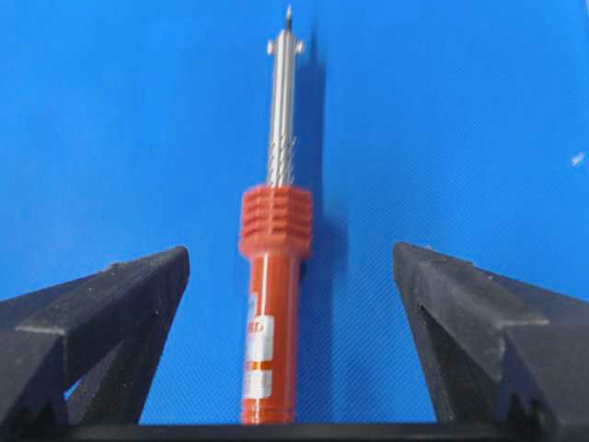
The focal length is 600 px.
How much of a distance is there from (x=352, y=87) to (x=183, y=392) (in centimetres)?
13.2

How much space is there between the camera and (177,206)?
0.743ft

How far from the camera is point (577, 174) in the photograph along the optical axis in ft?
0.68

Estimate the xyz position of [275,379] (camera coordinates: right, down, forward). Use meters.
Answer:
(-0.004, 0.044, 0.175)

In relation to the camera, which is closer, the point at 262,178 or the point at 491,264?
the point at 491,264

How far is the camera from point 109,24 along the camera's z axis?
10.69 inches

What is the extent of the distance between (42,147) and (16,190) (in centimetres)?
2.1

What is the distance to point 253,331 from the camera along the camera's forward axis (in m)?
0.18

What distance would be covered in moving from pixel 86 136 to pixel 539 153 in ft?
0.58

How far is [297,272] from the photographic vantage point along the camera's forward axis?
0.631ft

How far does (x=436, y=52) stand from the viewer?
0.24 metres

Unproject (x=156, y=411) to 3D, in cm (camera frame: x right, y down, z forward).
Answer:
(-4.4, 5.9, 19.5)

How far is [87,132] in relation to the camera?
9.78 inches

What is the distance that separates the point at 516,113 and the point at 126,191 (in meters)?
0.15

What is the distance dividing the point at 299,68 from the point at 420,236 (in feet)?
0.29

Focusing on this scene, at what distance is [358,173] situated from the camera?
22.1 cm

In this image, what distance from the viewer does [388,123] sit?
0.23m

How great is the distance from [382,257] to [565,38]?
11.6 cm

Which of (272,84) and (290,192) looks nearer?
(290,192)

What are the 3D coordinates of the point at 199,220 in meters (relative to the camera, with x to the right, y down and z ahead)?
(-0.034, -0.003, 0.222)

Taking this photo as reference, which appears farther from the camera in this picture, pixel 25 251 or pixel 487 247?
pixel 25 251
